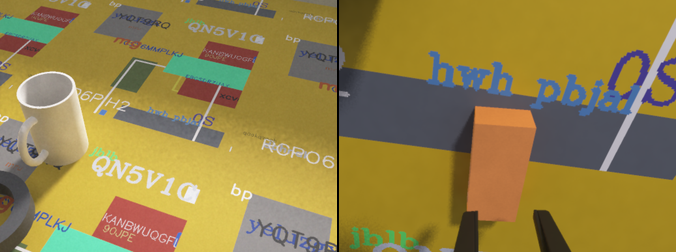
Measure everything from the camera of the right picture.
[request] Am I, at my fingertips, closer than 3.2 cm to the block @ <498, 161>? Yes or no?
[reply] Yes
